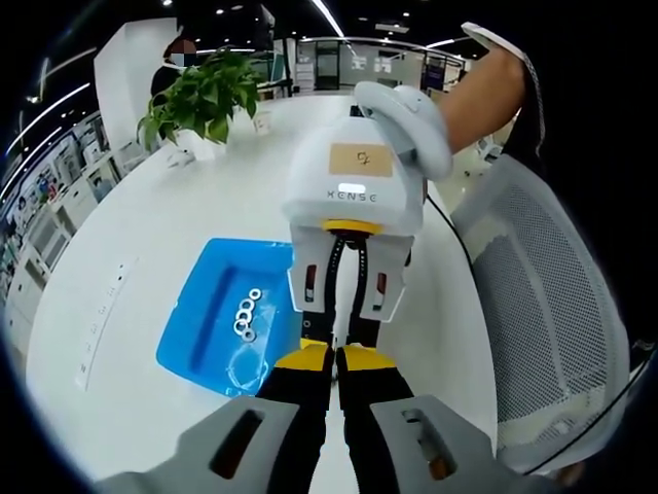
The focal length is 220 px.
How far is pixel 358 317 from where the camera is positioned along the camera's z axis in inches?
5.97

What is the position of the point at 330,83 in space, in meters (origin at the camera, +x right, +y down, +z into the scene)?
(-0.072, -4.502, 4.709)

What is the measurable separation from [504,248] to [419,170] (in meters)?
0.28

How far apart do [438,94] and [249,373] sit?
5461mm

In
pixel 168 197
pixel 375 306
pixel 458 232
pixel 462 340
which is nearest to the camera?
pixel 375 306

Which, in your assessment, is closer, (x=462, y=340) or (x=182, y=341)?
(x=182, y=341)

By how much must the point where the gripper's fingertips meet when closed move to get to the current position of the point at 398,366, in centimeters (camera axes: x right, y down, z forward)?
(6.4, 6.3, 7.8)

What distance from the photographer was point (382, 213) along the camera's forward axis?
84 millimetres

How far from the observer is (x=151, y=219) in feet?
1.20

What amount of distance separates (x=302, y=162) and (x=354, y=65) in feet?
20.47

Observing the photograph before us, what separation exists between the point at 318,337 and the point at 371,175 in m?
0.12

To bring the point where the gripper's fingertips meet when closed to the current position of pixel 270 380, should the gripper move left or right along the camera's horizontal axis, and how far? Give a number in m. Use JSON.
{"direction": "left", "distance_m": 0.027}

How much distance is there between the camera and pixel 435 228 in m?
0.34

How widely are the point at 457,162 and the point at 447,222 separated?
2662 millimetres

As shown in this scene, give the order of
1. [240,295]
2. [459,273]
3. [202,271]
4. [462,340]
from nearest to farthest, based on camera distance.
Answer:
[462,340], [202,271], [240,295], [459,273]

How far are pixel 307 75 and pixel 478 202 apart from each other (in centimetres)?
639.5

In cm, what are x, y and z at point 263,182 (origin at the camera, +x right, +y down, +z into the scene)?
(-14.9, -14.2, 43.5)

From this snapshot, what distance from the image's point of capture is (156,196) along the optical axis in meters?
0.44

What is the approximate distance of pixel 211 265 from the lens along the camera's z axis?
0.805ft

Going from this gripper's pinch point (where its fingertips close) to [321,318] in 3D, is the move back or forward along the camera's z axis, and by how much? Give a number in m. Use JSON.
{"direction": "forward", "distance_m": 0.039}

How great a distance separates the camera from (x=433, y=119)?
3.09 inches

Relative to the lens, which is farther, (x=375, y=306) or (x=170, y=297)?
(x=170, y=297)

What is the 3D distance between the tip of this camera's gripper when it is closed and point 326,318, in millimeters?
40

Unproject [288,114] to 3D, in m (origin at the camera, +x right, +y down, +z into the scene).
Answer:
(-0.219, -0.655, 0.905)

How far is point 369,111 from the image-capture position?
0.09 m

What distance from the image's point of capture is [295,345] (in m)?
0.21
